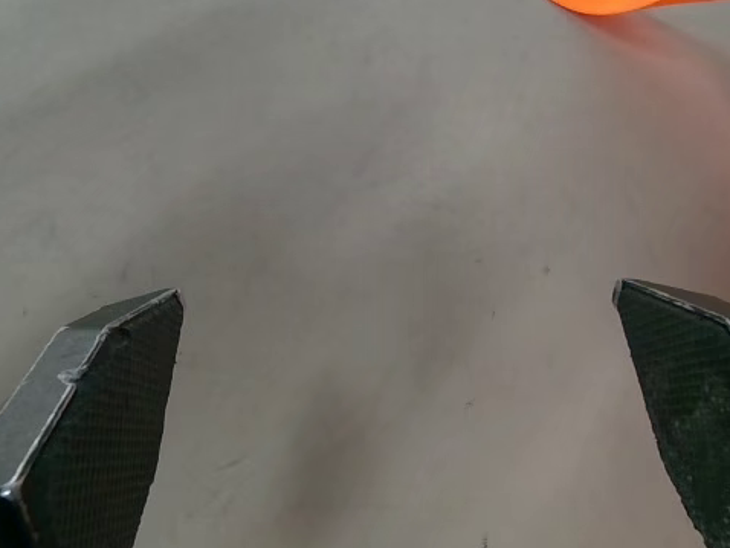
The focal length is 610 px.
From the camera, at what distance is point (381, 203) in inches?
6.62

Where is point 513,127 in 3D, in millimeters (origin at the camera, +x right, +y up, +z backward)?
(47, 46, -188)

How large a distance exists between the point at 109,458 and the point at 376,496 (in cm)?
7.8

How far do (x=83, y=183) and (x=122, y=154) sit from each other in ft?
0.043

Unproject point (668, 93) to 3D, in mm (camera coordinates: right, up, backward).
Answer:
(105, 62, -207)

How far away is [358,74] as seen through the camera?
0.609 feet

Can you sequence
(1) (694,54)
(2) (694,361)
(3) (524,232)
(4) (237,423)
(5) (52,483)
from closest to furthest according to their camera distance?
(5) (52,483) < (2) (694,361) < (4) (237,423) < (3) (524,232) < (1) (694,54)

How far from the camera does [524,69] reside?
0.200m

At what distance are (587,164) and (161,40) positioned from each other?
136 mm

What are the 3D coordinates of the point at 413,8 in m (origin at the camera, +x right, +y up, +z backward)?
(0.017, 0.092, -0.203)

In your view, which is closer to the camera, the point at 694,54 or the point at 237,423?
the point at 237,423

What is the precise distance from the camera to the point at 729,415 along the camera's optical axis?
7.4cm

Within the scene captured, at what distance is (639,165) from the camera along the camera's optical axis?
0.626ft

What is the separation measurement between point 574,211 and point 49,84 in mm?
156

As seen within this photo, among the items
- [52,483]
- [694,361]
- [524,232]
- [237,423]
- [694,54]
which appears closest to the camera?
[52,483]

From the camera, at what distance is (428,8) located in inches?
8.03

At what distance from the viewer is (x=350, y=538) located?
13.2cm

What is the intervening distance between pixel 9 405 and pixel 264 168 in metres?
0.111

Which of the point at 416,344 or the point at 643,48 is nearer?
the point at 416,344

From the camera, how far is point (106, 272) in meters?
0.145

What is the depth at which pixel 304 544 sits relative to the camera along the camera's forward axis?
5.09 inches

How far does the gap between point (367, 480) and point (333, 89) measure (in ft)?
0.367

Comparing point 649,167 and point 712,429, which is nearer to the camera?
point 712,429
